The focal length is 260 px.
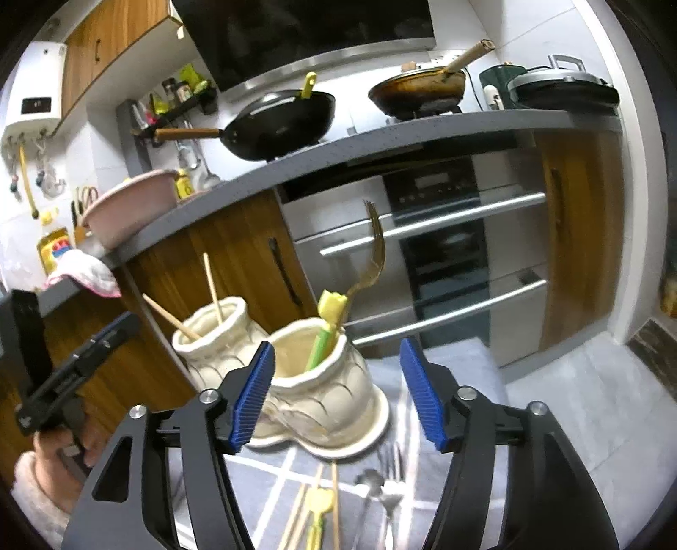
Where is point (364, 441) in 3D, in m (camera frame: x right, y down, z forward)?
(0.023, 0.146, 0.203)

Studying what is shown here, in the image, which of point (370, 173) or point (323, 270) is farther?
point (323, 270)

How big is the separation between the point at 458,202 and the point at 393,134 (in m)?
0.189

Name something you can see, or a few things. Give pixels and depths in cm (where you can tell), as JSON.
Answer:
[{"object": "gold fork", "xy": [375, 250]}, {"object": "cream ceramic double-pot utensil holder", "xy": [322, 394], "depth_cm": 17.6}, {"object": "yellow-green utensil", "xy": [328, 326], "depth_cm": 21.6}, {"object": "grey mat", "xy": [455, 366]}, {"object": "spoon", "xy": [373, 491], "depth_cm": 16.9}]

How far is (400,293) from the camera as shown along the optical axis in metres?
0.550

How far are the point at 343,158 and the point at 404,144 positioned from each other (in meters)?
0.111

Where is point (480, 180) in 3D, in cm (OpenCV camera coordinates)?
(28.7, -20.2, 44.8)

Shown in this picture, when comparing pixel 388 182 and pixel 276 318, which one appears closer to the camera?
pixel 388 182

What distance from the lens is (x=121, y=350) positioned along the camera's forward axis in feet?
1.497

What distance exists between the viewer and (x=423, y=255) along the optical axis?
51.4 cm

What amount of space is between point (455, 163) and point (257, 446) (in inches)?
21.81

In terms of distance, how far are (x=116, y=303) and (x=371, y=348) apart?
0.648 meters

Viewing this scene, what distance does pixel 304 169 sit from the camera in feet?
1.392

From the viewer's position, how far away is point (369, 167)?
0.477 m

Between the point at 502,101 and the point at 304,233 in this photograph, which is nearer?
the point at 304,233

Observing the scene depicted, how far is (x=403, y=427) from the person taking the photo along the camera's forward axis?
0.225 meters

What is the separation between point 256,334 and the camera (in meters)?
0.226

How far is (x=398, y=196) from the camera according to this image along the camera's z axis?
470 millimetres
